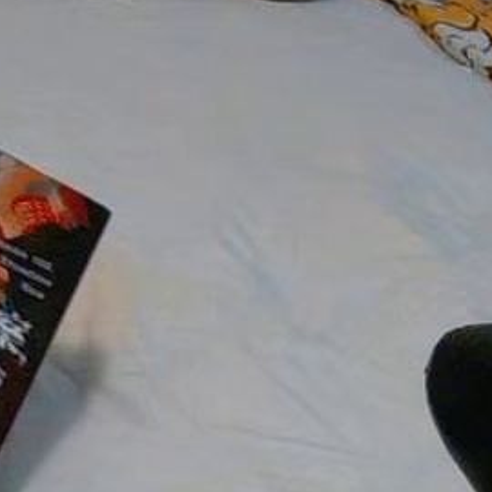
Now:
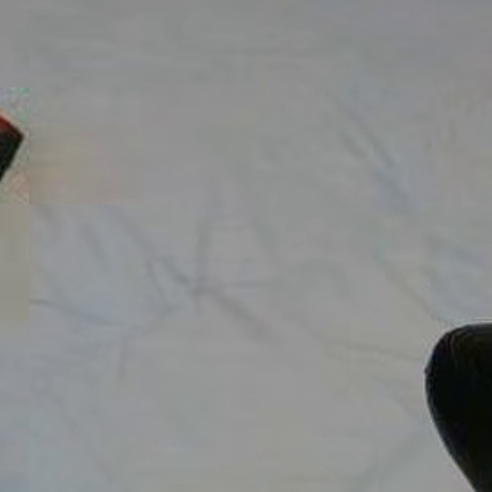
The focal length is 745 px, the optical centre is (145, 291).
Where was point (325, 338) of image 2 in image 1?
[198, 423]
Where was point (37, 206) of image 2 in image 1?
out of view
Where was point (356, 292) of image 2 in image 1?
[227, 379]
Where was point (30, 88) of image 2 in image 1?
out of view
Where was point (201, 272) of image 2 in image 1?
[86, 366]
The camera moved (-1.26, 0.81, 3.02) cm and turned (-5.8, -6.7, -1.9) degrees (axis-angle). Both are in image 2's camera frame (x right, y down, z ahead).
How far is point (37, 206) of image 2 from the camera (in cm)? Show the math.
Match in image 1: out of view, so can't triangulate
Estimated depth: about 39.2 cm
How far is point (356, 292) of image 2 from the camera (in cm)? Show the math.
Match in image 1: (227, 379)
Lens distortion: small
With the camera's turn undone = (227, 379) rotated by (5.8, 6.7, 1.9) degrees = (314, 308)
Disparity in x = 314 - 356 = -42 px
Pixels from centre = 314 - 145 = 169 px
Depth = (focal length * move right - pixels from centre * move ahead) / disparity = (745 * (-1.26) - 169 * 3.02) / (-42) = (-938.7 - 510.38) / (-42) = -1449.08 / (-42) = 34.5 cm
